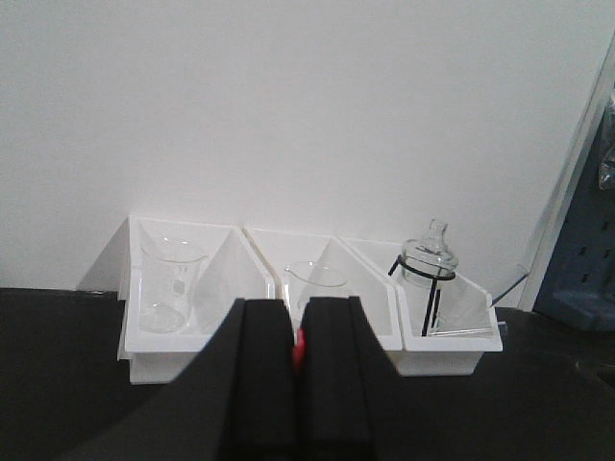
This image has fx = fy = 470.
What's the depth to pixel (218,159)? A rough figure will do. Reply in plain English. The distance from the camera to pixel (218,159) is 26 in.
Is pixel (252,134) farther from the camera than the red spoon located at (300,349), or is it the other way around? Reply in plain English. Of pixel (252,134) and the red spoon located at (300,349), the more remote from the camera is pixel (252,134).
How far is pixel (485,202) from where the picture was taken? A rough figure will do. Reply in plain English. Looking through the camera, pixel (485,202) is about 33 in away.
Okay, how far behind pixel (42,36) does pixel (172,234) sit? A rough figure will do. Reply in plain English. The depth offset of pixel (172,234) relative to pixel (42,36) is 4 in.
Need depth of pixel (93,274) from the camera. A rough figure will do. Reply in plain English. Pixel (93,274) lies at roughly 25 in from the camera.
Depth of pixel (190,96) from the viewer? A rough figure will do. Reply in plain English. The estimated depth of pixel (190,96) from the camera is 24 in.
